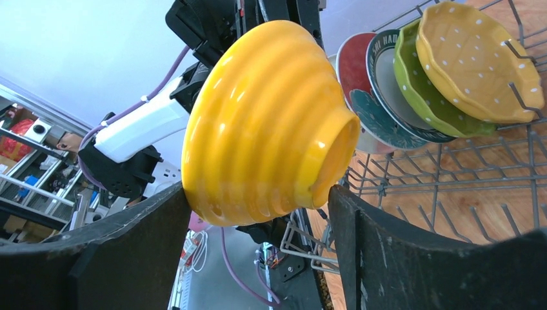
the yellow bowl at (272, 130) est. width (m): 0.091
the green dotted plate camera range (m): 0.350
